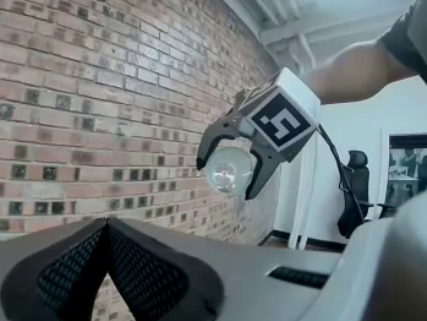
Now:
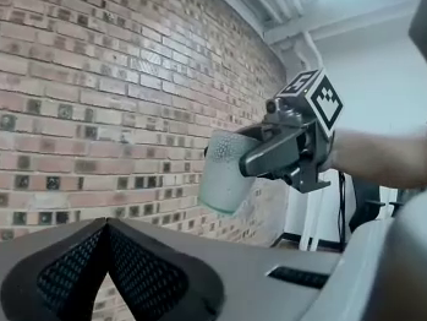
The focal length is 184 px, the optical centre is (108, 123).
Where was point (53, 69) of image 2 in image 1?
[52, 59]
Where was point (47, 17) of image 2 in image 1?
[47, 8]
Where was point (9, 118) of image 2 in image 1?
[6, 107]
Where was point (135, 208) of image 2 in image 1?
[129, 200]
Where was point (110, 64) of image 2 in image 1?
[109, 57]
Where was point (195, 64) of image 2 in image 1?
[191, 60]
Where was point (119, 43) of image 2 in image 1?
[118, 37]
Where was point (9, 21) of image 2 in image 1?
[9, 10]
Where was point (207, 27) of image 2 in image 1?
[204, 25]
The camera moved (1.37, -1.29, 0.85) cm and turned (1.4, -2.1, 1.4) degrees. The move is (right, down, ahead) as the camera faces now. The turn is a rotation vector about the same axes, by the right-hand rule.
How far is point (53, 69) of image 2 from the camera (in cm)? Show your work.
In image 1: (52, 59)
Lens distortion: small
Without the rotation = (52, 59) rotated by (-1.4, 2.1, -1.4) degrees = (58, 66)
Disparity in x = 58 - 53 = 5 px, too small to triangulate
Depth ≈ 59.5 cm
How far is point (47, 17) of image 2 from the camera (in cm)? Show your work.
In image 1: (47, 8)
Lens distortion: too large to triangulate
Depth ≈ 59.4 cm
